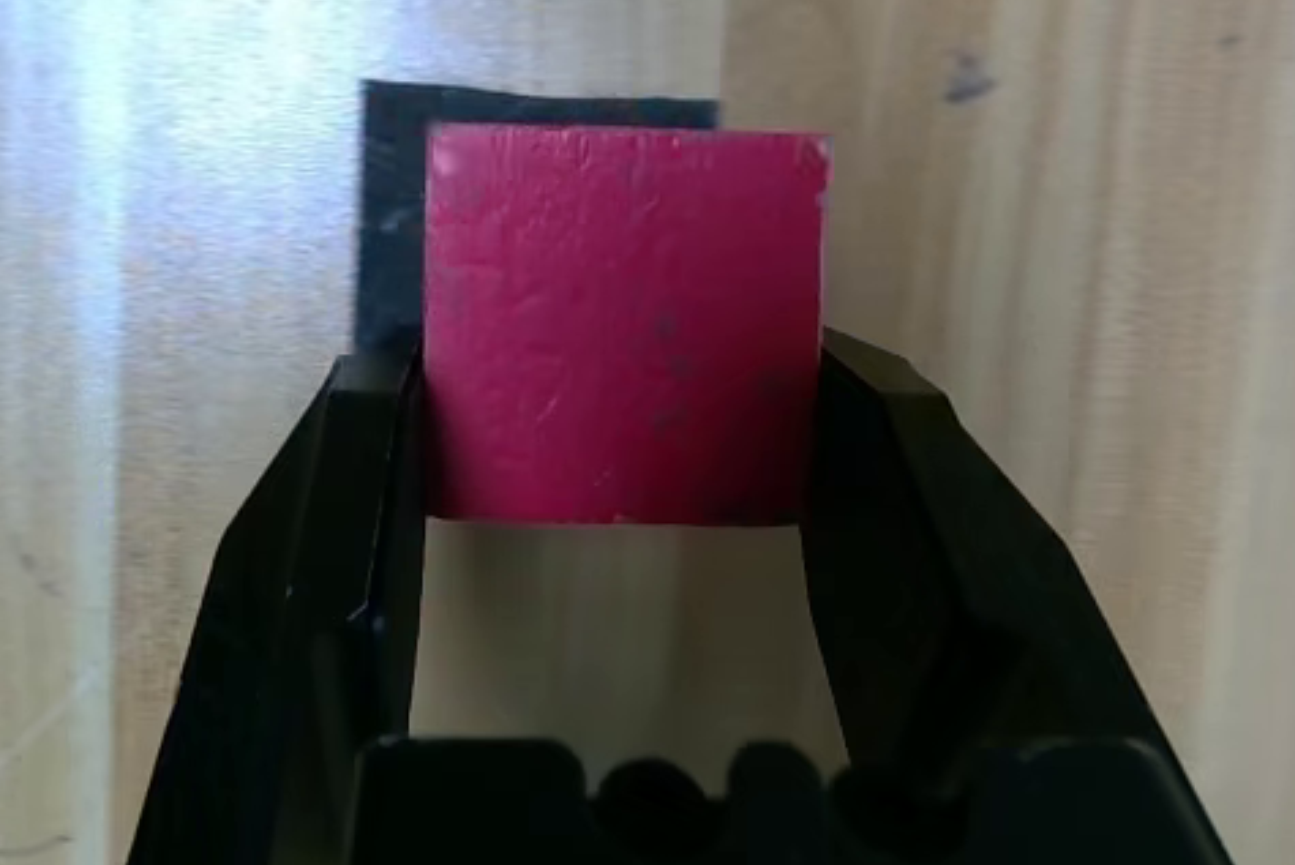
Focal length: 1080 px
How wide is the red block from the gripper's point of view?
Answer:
roughly 4.1 centimetres
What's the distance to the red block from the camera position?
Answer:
roughly 11.1 centimetres
